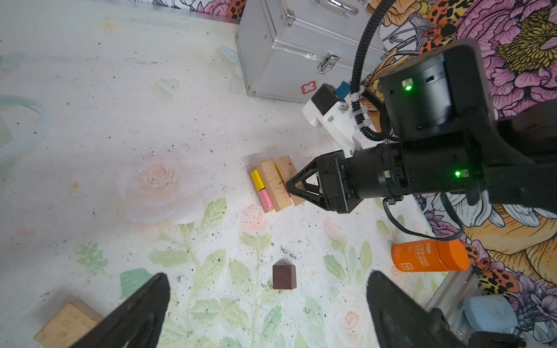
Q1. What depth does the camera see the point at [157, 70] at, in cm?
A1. around 34 cm

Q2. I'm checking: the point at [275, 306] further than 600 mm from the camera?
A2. no

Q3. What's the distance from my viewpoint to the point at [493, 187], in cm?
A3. around 17 cm

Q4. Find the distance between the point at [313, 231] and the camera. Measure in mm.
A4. around 374 mm

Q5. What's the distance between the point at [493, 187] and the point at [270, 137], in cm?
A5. around 31 cm

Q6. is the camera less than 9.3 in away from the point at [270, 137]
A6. no

